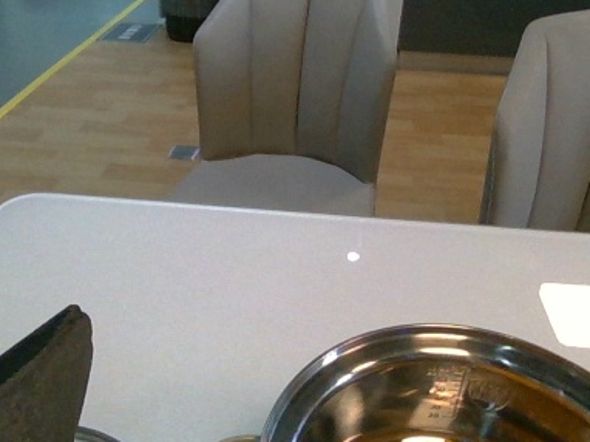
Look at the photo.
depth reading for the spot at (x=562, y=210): 120 cm
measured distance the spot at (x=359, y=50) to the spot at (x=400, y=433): 106 cm
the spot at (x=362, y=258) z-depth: 72 cm
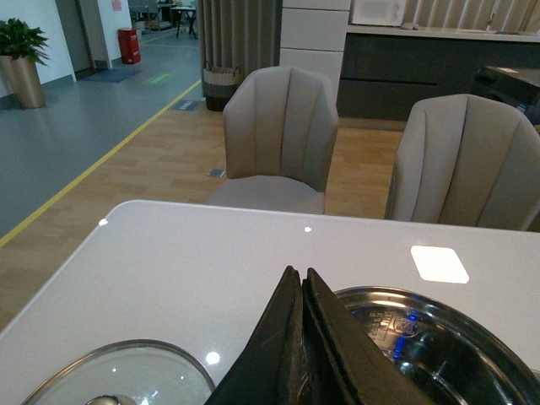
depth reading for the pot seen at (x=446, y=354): 35 cm
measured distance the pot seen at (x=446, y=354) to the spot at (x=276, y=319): 35 cm
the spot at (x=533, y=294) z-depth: 57 cm
